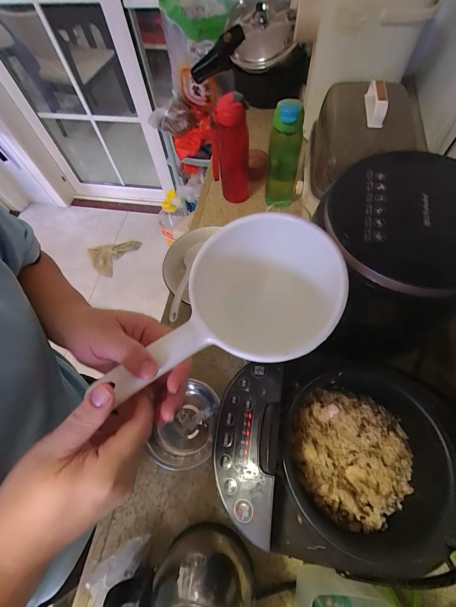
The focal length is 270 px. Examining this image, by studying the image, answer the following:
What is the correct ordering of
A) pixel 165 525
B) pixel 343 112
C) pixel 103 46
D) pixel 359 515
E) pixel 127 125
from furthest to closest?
pixel 103 46 > pixel 127 125 > pixel 343 112 > pixel 165 525 > pixel 359 515

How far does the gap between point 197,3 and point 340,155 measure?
674 mm

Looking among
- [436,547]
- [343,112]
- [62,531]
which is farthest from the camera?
[343,112]

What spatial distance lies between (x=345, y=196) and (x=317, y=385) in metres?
0.277

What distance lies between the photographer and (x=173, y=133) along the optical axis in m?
1.073

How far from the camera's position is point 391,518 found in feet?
1.184

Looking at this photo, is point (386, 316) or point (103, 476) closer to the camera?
point (103, 476)

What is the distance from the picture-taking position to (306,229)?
27.7 cm

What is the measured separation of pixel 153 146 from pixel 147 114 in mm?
170

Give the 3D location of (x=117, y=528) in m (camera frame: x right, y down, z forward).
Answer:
(-0.184, 0.373, 0.454)

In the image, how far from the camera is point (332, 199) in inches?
16.02

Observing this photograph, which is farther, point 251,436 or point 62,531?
point 251,436

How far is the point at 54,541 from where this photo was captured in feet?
0.623

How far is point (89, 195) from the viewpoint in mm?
1750

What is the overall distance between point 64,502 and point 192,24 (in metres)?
1.149

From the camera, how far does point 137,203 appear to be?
1750 millimetres

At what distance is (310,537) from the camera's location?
31.9cm

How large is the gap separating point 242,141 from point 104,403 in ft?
1.908

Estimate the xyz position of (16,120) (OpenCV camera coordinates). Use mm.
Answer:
(-1075, -933, 1392)

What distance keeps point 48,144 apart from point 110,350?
1832 millimetres

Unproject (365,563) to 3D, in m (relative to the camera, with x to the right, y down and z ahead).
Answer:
(0.149, 0.282, 0.296)

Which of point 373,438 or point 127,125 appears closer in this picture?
point 373,438

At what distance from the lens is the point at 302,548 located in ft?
1.026
